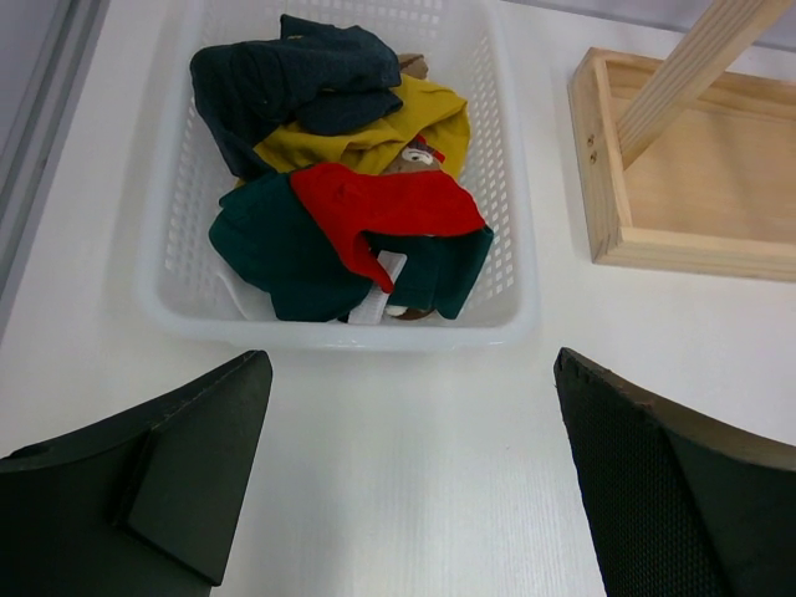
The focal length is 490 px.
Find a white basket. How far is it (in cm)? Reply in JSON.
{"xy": [183, 292], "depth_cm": 33.0}
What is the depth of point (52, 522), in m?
0.062
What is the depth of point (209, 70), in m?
0.355
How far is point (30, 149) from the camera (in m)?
0.445
